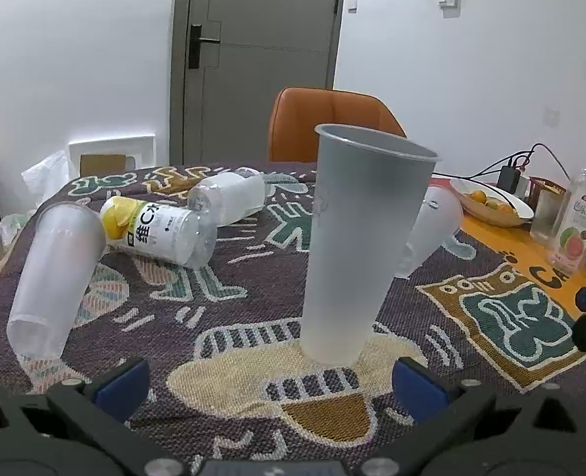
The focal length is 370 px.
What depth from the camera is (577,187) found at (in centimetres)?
49.5

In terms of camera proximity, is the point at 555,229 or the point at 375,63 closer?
the point at 555,229

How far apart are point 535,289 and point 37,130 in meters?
1.988

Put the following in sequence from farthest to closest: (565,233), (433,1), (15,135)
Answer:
(15,135), (433,1), (565,233)

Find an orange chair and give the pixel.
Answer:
(330, 119)

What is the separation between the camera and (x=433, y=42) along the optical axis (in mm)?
1209

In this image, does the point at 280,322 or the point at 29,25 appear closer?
the point at 280,322

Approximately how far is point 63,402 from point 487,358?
0.362m

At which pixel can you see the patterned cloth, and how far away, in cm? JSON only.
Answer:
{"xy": [186, 318], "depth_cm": 32.3}

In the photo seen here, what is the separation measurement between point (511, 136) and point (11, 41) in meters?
2.103

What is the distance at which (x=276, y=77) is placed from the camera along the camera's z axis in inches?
72.12

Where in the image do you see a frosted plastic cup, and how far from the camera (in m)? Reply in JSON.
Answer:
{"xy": [350, 248], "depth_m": 0.242}

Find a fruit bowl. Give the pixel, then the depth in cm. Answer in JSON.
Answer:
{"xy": [492, 204], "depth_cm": 71.6}

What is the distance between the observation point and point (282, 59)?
1799 mm

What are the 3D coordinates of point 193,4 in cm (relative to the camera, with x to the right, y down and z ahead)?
(-46.0, -115.3, 149.6)

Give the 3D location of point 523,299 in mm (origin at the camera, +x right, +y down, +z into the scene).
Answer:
(304, 73, 414)

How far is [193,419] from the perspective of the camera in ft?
0.751

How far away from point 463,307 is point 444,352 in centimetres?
8.1

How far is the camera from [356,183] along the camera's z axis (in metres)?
0.218

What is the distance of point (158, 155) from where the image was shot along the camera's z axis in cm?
178.3

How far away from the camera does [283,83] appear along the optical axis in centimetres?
186.0
